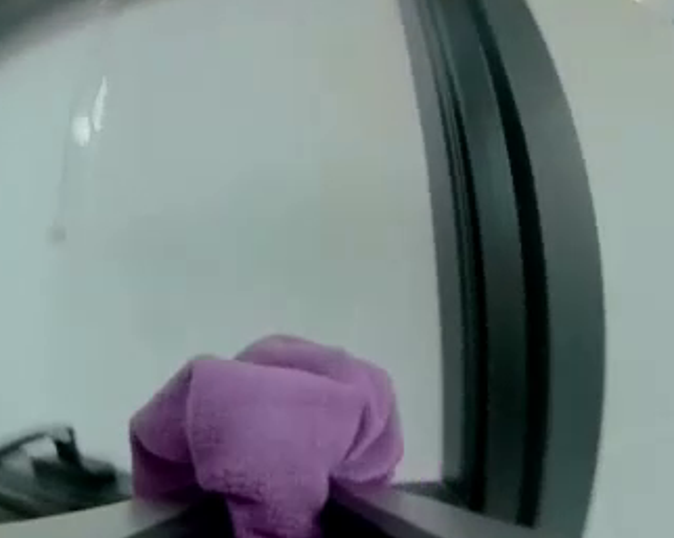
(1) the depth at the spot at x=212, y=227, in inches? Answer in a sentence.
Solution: The spot at x=212, y=227 appears at a camera distance of 13.2 in.
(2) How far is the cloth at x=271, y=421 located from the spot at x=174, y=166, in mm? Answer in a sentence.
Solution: In the real scene, the cloth at x=271, y=421 and the spot at x=174, y=166 are separated by 357 mm, point to point.
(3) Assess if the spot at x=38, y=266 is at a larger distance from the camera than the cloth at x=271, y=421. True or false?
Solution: true
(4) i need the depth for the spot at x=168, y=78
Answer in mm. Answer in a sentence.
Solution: The z-distance from the camera to the spot at x=168, y=78 is 354 mm.
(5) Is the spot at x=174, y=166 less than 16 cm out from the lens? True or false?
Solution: false
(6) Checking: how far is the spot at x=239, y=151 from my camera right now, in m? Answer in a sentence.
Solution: The spot at x=239, y=151 appears at a camera distance of 0.347 m.
